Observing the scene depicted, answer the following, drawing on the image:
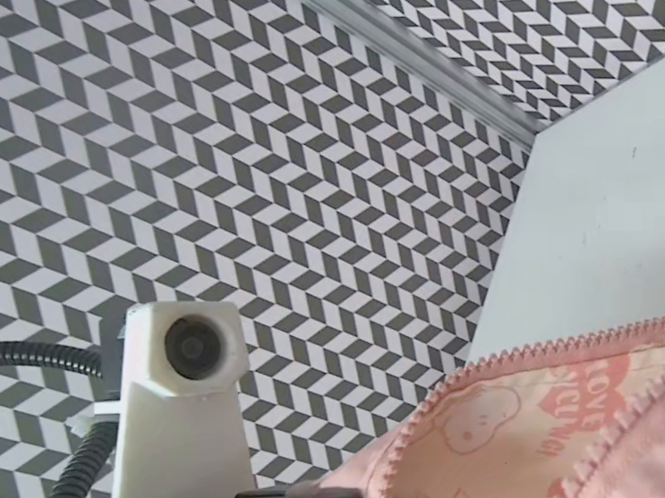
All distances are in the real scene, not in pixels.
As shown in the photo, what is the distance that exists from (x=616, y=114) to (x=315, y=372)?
0.483m

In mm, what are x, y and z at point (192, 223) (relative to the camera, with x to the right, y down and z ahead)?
(-143, -21, 764)

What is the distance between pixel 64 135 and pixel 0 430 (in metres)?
0.286

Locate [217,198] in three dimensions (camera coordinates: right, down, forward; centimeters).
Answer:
(-11.8, -4.9, 77.3)

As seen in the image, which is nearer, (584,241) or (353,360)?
(584,241)

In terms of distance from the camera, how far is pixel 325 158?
81.1 cm

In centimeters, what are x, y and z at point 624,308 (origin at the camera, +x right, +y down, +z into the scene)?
(27.2, 5.0, 51.4)

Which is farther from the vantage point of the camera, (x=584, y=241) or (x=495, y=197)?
(x=495, y=197)

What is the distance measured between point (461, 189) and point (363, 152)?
0.146m

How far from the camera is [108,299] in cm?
74.7

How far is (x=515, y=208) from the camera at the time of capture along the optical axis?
34.64 inches

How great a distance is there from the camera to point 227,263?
0.771 m

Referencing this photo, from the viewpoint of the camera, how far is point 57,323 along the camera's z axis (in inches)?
28.54

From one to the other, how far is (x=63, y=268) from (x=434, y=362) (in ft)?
1.416

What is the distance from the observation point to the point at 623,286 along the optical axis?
20.76 inches

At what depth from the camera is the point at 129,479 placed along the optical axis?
9.59 inches

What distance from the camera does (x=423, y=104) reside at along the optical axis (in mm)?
854

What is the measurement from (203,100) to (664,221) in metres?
0.531

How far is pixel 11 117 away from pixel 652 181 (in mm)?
642

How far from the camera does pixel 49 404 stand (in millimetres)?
721
